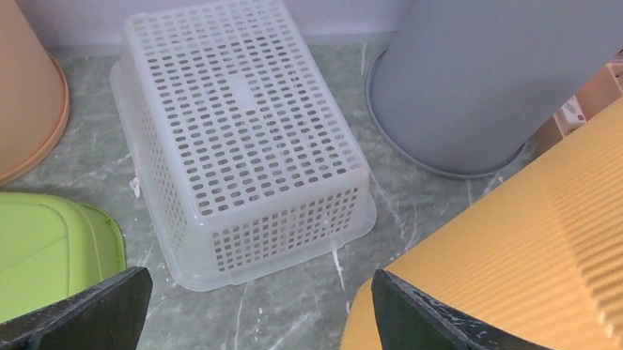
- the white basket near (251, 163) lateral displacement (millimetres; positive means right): -21
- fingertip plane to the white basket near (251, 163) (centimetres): 22.7
